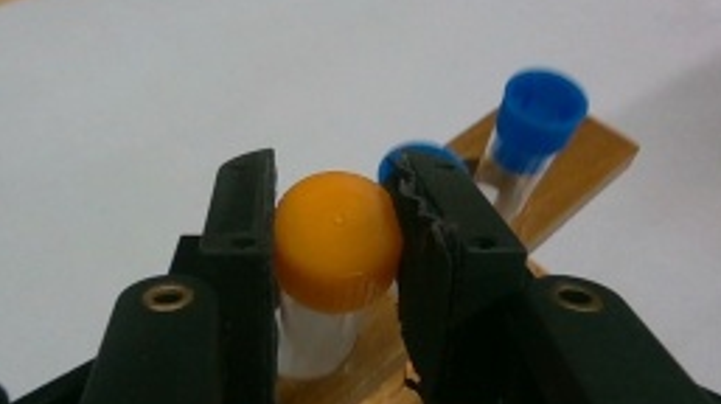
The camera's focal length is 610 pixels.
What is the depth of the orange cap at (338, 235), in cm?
9.2
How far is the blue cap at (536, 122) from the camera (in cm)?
10.4
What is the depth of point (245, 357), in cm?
8.0
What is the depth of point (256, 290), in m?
0.077
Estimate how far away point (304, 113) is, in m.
0.301
